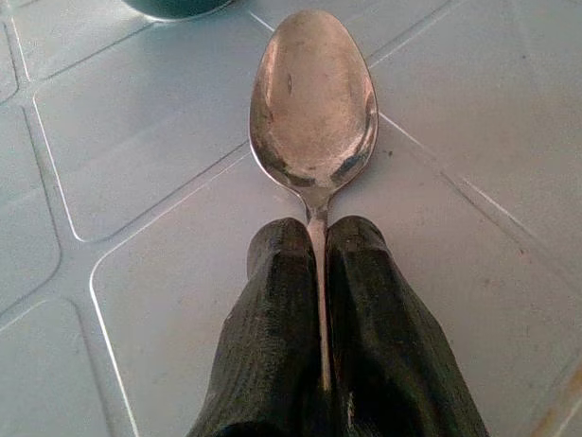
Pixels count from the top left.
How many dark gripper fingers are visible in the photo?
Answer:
Two fingers
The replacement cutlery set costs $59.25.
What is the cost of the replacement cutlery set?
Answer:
$59.25
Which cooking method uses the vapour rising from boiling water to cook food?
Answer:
Steaming
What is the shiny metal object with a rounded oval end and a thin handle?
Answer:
The object is a metal spoon.
The surface at (130, 192) — depth? Reply in plain English.
Answer:
Its depth is about 12.6 cm.
I want to know how far the spoon at (312, 106) is from the camera. Reply in plain English.
Answer:
Depth: 12.4 cm.
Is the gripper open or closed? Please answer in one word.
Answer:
Closed
